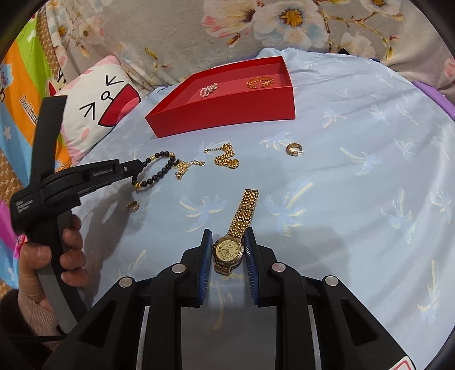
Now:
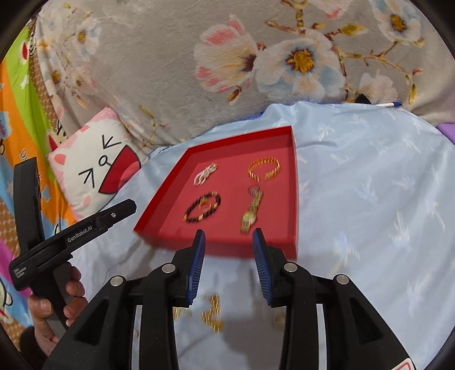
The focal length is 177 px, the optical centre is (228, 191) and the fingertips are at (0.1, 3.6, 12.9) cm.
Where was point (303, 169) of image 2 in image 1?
[293, 82]
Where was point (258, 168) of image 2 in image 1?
[255, 82]
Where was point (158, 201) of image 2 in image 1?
[167, 103]
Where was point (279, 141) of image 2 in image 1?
[272, 67]
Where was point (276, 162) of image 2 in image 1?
[271, 78]
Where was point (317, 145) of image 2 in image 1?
[304, 72]
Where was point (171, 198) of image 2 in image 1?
[179, 103]
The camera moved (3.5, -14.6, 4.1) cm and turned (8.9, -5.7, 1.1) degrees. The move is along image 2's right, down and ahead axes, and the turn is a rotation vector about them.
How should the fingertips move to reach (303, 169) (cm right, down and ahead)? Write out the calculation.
Match in image 1: (293, 82)
Lens distortion: too large to triangulate
Depth by eye ≈ 27.6 cm
Right of the camera ≈ 12.5 cm
Down from the camera ≈ -3.6 cm
Offset = (right, down, depth) − fingertips = (12.5, -3.6, 27.6) − (0.1, 3.6, 12.9) = (12.4, -7.2, 14.7) cm
Between the fingers? no
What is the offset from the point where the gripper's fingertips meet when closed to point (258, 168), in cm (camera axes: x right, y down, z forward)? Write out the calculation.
Match in image 1: (255, 82)
Lens distortion: too large to triangulate
Depth by eye ≈ 32.4 cm
Right of the camera = (x − centre x) × depth / focal length = (258 − 228) × 32.4 / 177 = 5.5 cm
Down from the camera = (y − centre y) × depth / focal length = (168 − 191) × 32.4 / 177 = -4.2 cm
Offset = (right, down, depth) − fingertips = (5.5, -4.2, 32.4) − (0.1, 3.6, 12.9) = (5.4, -7.8, 19.5) cm
Between the fingers? no
